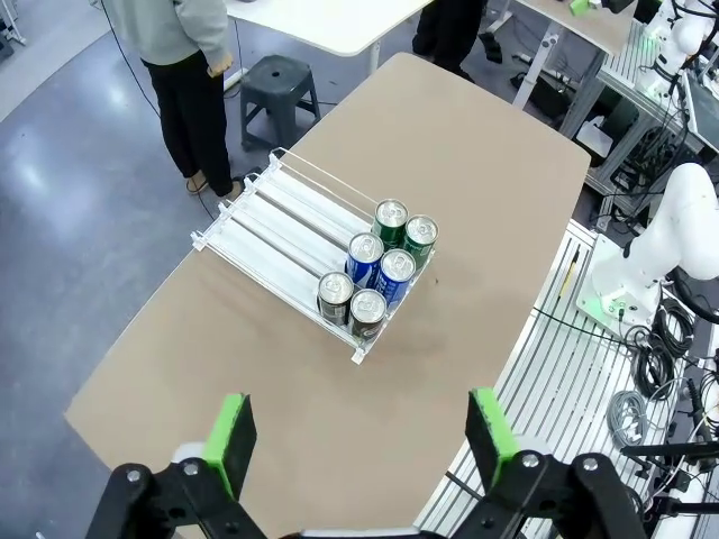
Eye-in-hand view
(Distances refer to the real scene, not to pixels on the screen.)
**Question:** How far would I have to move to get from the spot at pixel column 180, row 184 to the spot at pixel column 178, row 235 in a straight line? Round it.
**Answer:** 0.29 metres

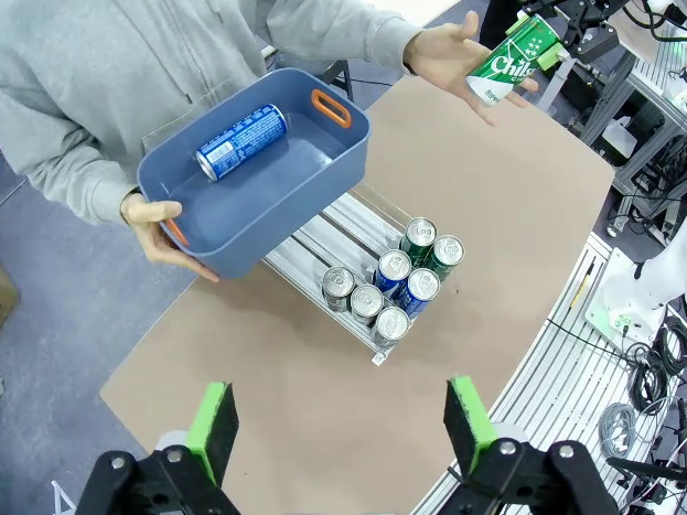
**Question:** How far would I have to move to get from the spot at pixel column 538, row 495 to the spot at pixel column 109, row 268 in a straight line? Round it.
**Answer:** 1.97 metres

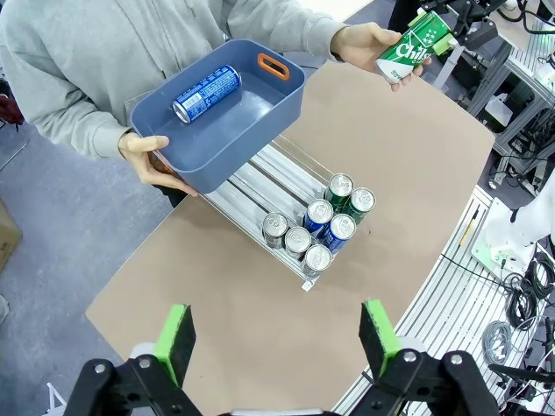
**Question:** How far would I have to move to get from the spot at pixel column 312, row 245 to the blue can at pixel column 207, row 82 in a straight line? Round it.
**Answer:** 0.40 metres

